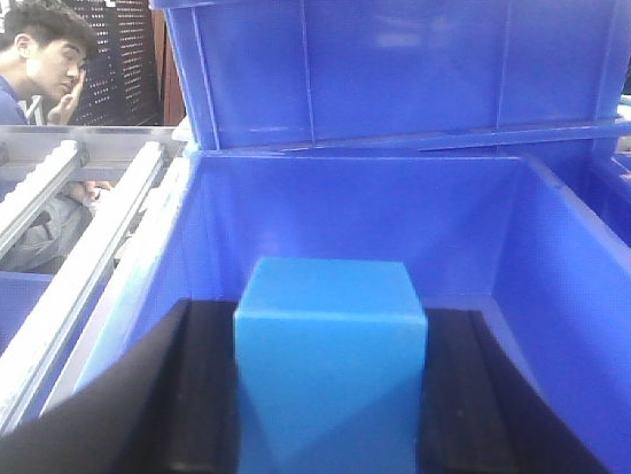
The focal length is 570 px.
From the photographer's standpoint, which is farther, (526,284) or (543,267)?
(526,284)

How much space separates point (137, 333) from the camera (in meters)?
0.338

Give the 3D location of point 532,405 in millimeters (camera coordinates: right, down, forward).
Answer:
(33, 25, 86)

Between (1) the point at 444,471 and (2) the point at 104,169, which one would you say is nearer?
(1) the point at 444,471

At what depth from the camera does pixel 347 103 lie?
574mm

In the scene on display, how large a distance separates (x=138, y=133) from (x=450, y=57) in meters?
0.683

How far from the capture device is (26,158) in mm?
1064

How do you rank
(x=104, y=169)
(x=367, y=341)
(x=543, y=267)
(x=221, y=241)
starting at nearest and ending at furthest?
(x=367, y=341) < (x=543, y=267) < (x=221, y=241) < (x=104, y=169)

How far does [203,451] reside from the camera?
0.081 meters

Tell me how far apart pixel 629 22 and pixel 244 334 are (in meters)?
0.586

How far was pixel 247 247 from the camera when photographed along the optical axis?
2.062 feet

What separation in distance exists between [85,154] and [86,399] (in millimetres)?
1062

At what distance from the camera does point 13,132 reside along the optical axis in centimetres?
106.2

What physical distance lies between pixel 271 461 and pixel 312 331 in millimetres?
30

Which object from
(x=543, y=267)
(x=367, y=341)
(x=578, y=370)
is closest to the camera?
(x=367, y=341)

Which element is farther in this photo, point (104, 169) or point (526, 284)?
point (104, 169)

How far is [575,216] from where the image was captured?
0.470 m

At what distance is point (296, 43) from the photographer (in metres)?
0.542

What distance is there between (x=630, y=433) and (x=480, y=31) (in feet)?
1.203

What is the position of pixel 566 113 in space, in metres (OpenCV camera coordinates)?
(0.259, -0.128, 0.590)

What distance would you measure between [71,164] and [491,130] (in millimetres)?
739

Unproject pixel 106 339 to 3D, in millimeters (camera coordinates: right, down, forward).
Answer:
(-119, 58, 326)

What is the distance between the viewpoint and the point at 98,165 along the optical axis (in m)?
1.056
